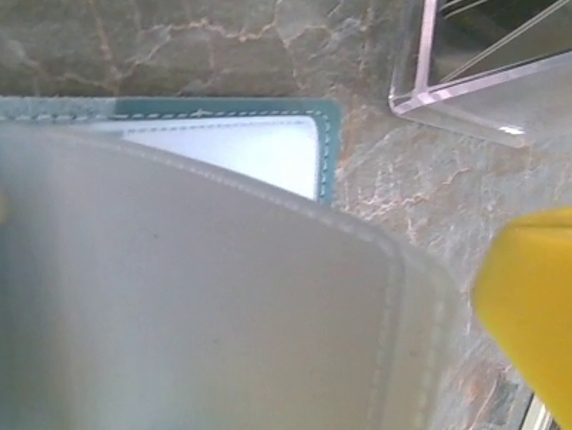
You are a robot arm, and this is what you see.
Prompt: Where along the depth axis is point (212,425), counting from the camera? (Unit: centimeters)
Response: 7.2 cm or so.

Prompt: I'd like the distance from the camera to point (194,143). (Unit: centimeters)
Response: About 10.8 cm.

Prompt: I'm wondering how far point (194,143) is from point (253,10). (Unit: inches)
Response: About 1.1 in apart.

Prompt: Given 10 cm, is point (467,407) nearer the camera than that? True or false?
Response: False

